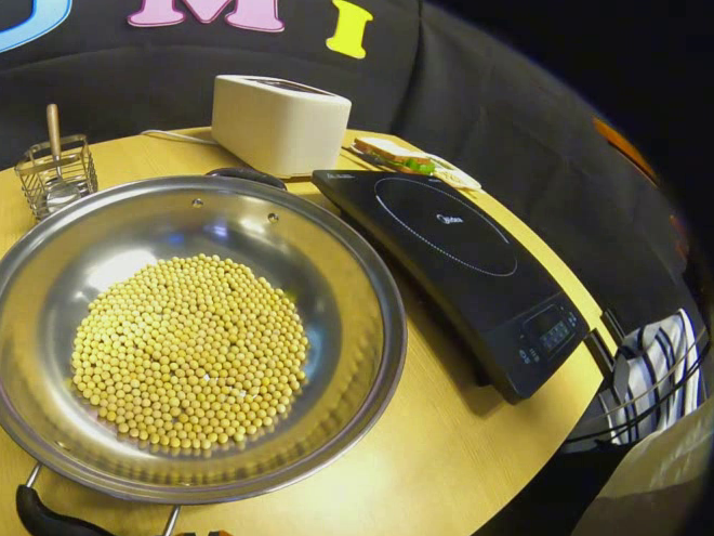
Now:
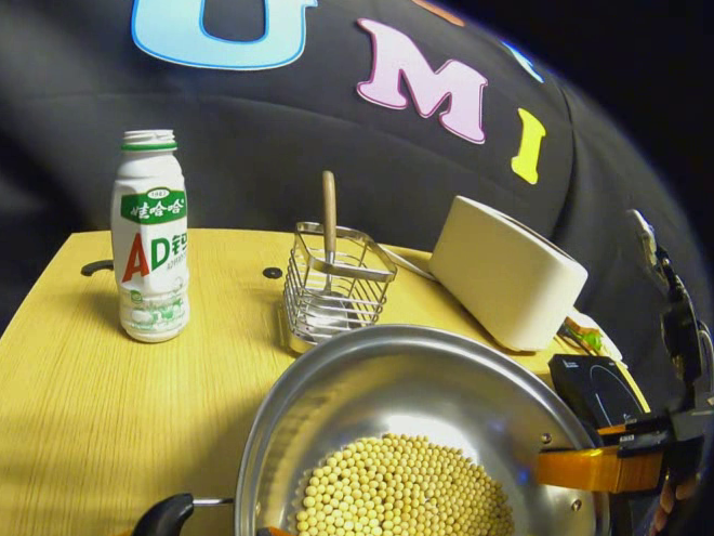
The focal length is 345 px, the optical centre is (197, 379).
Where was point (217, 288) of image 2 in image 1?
[7, 206]
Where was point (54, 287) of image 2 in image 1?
out of view
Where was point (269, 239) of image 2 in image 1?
hidden
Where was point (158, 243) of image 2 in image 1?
out of view
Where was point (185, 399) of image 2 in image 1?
out of view
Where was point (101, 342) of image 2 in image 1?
out of view
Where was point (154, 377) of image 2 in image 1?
out of view
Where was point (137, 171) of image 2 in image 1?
out of view
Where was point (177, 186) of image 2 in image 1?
out of view
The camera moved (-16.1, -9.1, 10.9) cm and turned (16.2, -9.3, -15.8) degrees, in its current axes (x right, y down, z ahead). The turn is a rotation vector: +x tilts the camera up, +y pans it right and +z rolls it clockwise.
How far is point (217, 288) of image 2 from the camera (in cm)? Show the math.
Match in image 1: (7, 206)
Lens distortion: too large to triangulate
Estimated depth ≈ 37.6 cm
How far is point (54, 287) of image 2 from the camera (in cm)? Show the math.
Match in image 1: out of view, so can't triangulate
Estimated depth ≈ 36.8 cm
